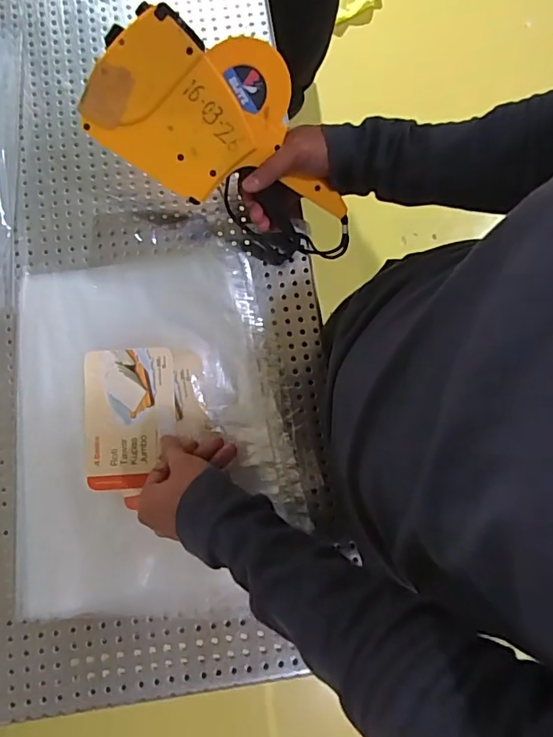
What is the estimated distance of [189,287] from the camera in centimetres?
49.0

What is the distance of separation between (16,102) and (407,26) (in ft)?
4.875

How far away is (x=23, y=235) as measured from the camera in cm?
48.4

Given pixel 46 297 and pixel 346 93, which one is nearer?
pixel 46 297

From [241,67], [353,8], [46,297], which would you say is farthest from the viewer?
[353,8]

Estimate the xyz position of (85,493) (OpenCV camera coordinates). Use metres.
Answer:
(-0.179, 0.114, 0.460)

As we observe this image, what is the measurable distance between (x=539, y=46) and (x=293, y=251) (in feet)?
6.079

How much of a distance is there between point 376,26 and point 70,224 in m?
1.462

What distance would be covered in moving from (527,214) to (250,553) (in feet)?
0.880

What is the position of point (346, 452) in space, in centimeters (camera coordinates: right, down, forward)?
(5.1, 6.3, 41.5)

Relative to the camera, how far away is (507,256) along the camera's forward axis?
0.273m

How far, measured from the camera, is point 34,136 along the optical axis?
496 mm

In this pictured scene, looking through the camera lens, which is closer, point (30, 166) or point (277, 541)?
point (277, 541)

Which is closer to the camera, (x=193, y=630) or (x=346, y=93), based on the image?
(x=193, y=630)

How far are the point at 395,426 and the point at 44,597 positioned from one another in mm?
346

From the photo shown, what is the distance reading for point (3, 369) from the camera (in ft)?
1.556

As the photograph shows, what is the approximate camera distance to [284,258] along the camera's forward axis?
0.530m

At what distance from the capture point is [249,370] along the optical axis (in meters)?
0.490

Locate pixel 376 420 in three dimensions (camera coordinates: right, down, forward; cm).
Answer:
(6.5, 3.4, 36.4)

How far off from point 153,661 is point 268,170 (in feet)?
1.509

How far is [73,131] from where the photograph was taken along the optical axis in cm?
50.4

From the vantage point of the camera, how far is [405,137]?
46.5cm

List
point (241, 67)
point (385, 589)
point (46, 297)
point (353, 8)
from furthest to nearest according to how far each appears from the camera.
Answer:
point (353, 8), point (46, 297), point (241, 67), point (385, 589)
